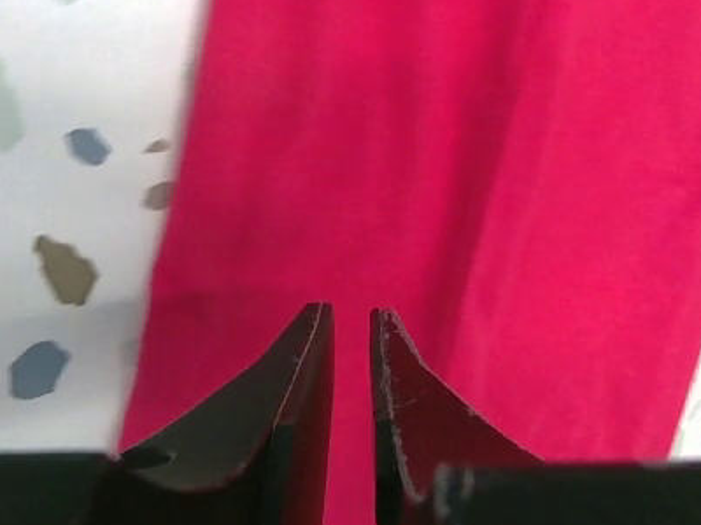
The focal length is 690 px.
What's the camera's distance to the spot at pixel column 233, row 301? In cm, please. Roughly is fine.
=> 16 cm, roughly.
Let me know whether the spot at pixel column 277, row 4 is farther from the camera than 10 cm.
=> Yes.
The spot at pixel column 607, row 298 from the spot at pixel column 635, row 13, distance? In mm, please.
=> Somewhere around 98 mm.
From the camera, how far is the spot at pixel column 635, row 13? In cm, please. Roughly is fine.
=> Around 21 cm.
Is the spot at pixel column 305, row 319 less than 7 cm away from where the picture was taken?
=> No.
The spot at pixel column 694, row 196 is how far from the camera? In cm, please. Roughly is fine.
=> Somewhere near 24 cm.
